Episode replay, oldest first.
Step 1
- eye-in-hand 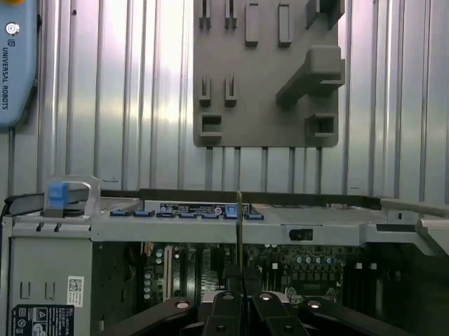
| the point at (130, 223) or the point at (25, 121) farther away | The point at (25, 121). |
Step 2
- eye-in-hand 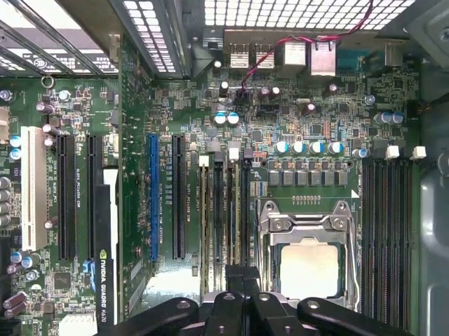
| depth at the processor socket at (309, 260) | 0.205 m. |
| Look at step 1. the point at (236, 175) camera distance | 0.399 m. |
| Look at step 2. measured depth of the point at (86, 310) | 0.205 m. |
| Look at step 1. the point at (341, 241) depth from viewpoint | 0.231 m. |
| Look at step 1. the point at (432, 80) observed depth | 0.410 m. |
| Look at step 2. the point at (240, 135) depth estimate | 0.208 m. |
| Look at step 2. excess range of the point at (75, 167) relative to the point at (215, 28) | 0.032 m. |
